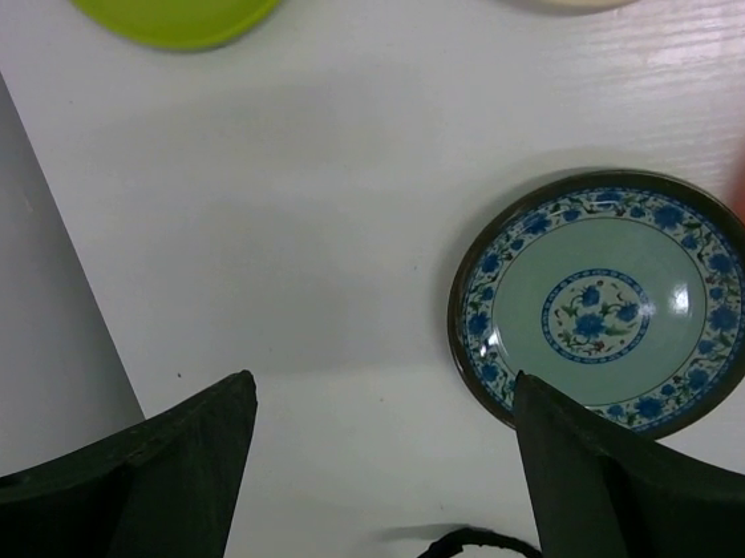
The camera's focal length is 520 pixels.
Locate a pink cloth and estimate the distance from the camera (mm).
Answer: Pink cloth not visible
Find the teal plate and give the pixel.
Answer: (607, 303)
